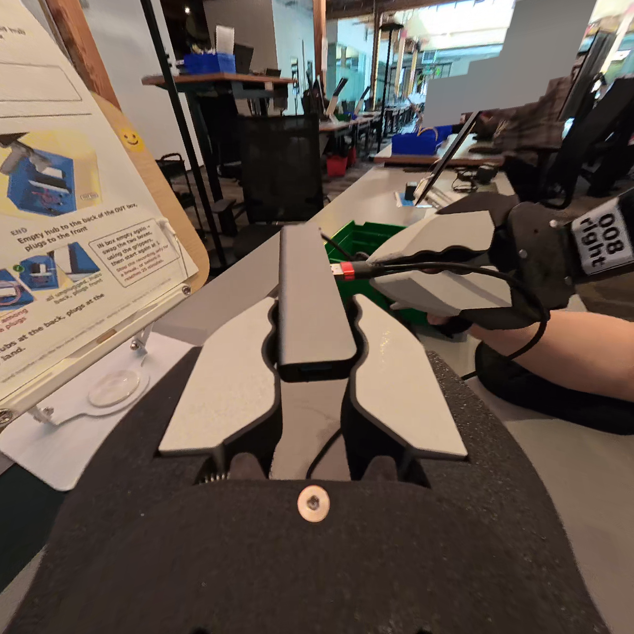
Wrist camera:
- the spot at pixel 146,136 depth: 415.2cm
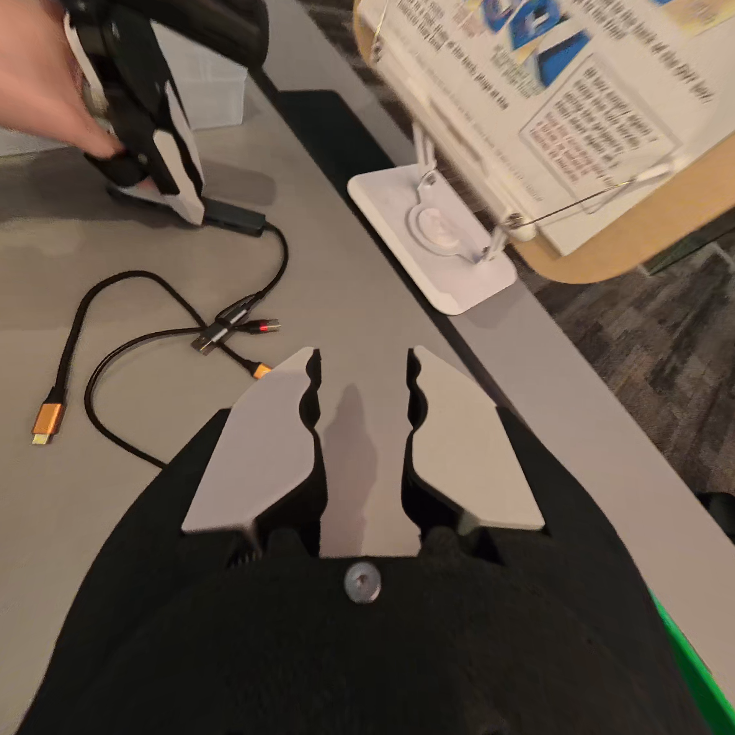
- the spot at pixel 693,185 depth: 19.0cm
